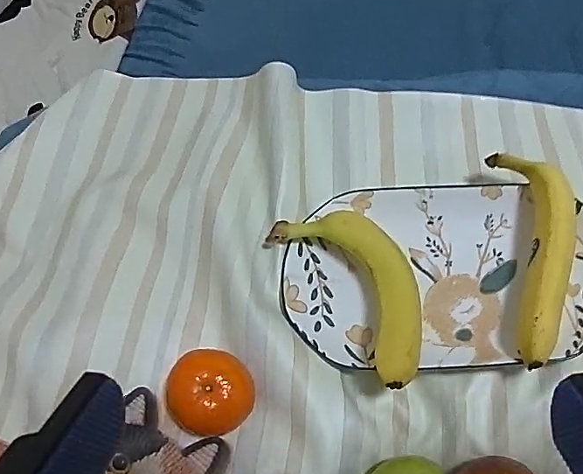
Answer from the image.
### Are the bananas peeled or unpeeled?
Still unpeeled

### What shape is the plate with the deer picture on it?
It is a long rectangle with cut-off, angled corners.

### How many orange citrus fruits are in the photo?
Just one

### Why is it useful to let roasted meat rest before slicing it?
Resting helps the meat keep more of its juices when it is cut.

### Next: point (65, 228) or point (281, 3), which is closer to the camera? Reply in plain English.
Looking at point (65, 228) and point (281, 3), the camera sits closer to point (65, 228).

